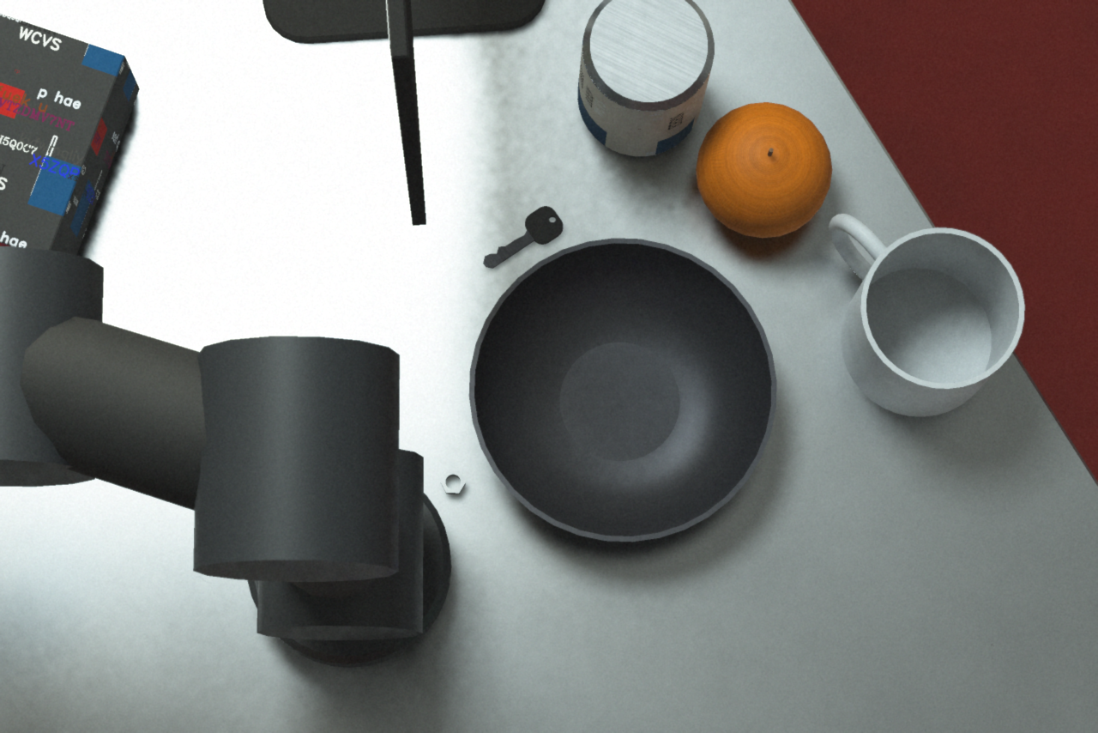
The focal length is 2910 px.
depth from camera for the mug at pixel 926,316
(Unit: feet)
5.6 feet.
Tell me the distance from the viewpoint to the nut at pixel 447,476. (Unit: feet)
5.5 feet.
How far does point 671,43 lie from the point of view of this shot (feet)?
5.3 feet.
